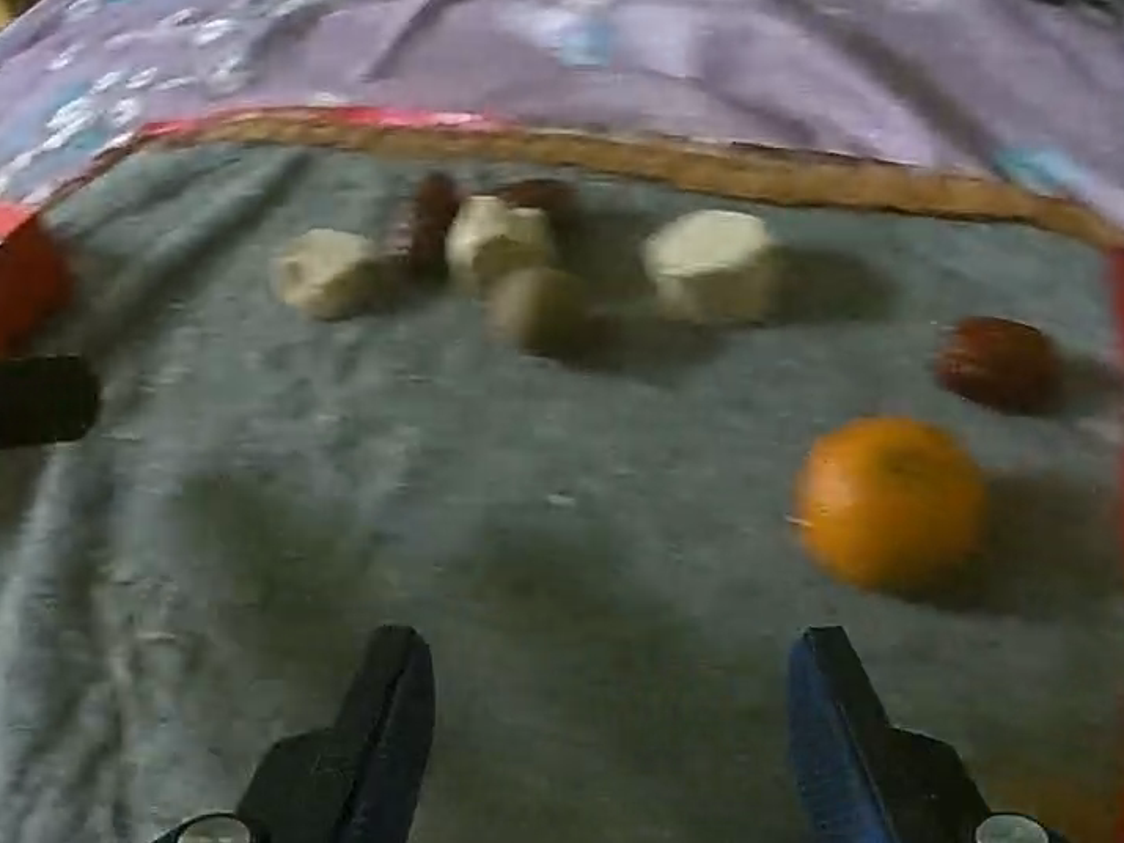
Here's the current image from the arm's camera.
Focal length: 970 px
Can I get the width of the orange at pixel (885, 496)?
~0.035 m
